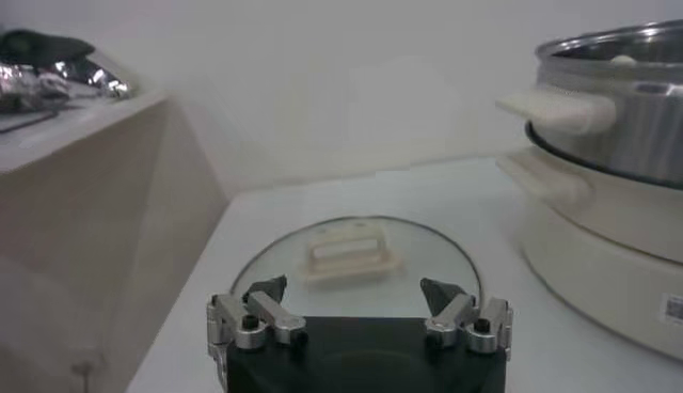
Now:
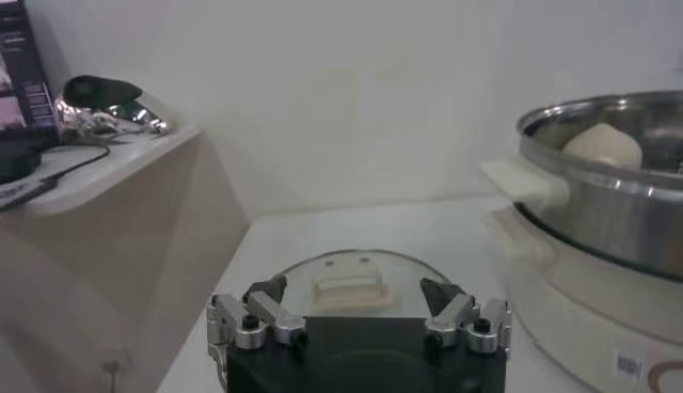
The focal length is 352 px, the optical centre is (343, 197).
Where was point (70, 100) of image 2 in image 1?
[4, 58]
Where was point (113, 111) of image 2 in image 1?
[62, 71]
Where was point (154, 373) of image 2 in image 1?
[132, 370]
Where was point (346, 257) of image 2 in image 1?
[341, 224]
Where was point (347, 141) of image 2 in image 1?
[332, 103]
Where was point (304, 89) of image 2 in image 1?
[283, 44]
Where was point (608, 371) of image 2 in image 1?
[653, 319]
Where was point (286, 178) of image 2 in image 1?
[267, 148]
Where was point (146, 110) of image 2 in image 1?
[103, 70]
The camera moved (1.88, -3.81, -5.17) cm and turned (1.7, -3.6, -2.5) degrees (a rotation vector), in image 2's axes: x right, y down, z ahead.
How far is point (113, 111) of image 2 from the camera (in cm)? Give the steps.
Same point in image 1: (62, 71)
Lens distortion: small
Without the rotation = (62, 71) rotated by (-1.7, 3.6, 2.5) degrees = (104, 77)
Disparity in y = 77 - 111 = -34 px
Pixels from centre = 77 - 197 = -120 px
Depth = (focal length × move down - pixels from centre × move ahead) / disparity = (352 × (-3.81) - (-120) × (-5.17)) / (-34) = (-1341.12 - 620.4) / (-34) = -1961.52 / (-34) = 57.7 cm
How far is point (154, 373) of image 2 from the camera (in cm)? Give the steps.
Same point in image 1: (132, 370)
Lens distortion: small
Without the rotation = (132, 370) rotated by (-1.7, 3.6, 2.5) degrees = (151, 368)
Disparity in y = 368 - 373 = -5 px, too small to triangulate
Depth by eye ≈ 96.3 cm
